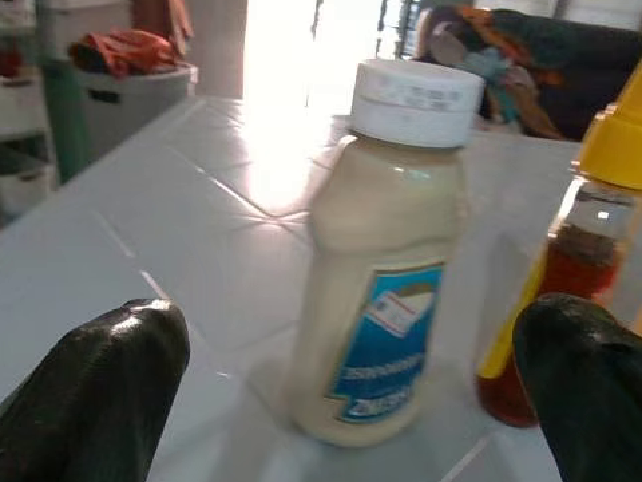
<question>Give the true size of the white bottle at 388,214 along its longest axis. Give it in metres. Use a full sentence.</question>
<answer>The span of the white bottle at 388,214 along its longest direction is 0.136 m.</answer>
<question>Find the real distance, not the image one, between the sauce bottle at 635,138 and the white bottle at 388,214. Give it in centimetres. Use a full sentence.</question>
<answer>The segment joining the sauce bottle at 635,138 and the white bottle at 388,214 has a length of 9.3 cm.</answer>
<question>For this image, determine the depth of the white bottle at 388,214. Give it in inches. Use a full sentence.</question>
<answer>In this image, the depth of the white bottle at 388,214 is roughly 6.5 in.</answer>
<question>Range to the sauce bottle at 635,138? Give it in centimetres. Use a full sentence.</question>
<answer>From the lens, the sauce bottle at 635,138 is about 18.5 cm away.</answer>
